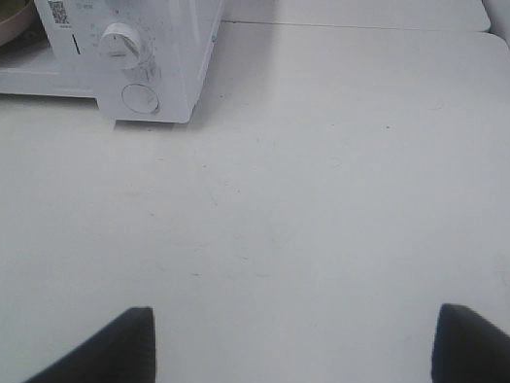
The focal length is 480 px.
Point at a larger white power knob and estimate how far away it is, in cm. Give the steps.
Position in the image: (123, 49)
Edges: (106, 63), (137, 32)
Span in pixels = √((137 − 106)² + (63 − 32)²) = 44 px
Real span ≈ 4.1 cm
Depth = focal length × real span / span in pixels = 480 × 4.1 / 44 = 44.7 cm
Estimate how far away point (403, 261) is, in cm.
42.3
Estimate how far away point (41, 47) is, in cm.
53.7
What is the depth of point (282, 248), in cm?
42.9
